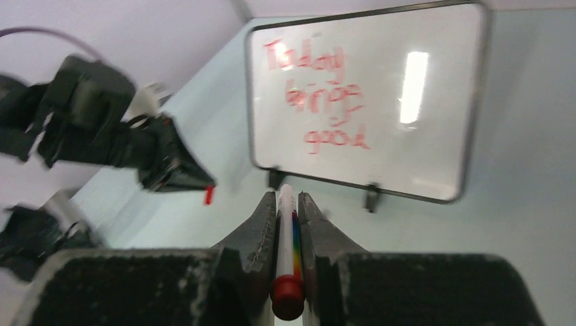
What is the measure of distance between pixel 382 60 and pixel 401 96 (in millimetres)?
45

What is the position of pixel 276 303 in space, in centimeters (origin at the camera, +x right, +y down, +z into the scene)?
(-0.4, 3.5, 7.4)

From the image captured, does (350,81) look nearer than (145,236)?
Yes

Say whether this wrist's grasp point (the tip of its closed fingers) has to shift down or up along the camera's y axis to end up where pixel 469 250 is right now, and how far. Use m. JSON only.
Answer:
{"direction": "down", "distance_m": 0.074}

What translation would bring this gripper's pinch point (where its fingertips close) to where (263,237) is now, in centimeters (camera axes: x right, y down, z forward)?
(-0.8, 0.5, -6.1)

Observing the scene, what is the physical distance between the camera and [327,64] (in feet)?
1.183

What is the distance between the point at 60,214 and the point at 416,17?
0.765 meters

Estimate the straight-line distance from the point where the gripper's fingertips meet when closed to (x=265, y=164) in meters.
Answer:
0.310

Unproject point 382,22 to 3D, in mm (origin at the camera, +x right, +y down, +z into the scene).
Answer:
(99, -153, 314)

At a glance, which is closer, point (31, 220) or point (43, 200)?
point (31, 220)

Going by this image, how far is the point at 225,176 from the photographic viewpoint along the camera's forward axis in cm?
51.3

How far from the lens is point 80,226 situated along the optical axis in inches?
22.48

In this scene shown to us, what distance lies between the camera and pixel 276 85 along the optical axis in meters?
0.409

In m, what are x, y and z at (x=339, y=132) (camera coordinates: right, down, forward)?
(0.062, -0.041, 0.375)

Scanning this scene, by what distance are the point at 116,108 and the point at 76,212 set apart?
441 mm

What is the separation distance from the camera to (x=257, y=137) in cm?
45.1

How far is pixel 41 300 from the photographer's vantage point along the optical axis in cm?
3.2

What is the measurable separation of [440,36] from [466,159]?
5.01 inches

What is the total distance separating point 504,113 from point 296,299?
0.431m

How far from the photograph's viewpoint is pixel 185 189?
42.8 cm

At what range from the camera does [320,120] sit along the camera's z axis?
38.5cm

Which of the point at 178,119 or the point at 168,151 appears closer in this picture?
the point at 168,151

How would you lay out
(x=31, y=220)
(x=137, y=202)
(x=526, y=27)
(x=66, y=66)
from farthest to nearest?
(x=137, y=202) > (x=526, y=27) > (x=31, y=220) > (x=66, y=66)

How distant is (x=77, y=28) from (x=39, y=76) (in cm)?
13.0

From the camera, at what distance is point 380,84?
1.089ft

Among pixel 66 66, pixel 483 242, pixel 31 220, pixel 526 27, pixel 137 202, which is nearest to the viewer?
pixel 66 66

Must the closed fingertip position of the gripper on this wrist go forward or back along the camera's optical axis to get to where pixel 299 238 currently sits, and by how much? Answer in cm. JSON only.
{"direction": "back", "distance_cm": 4.9}
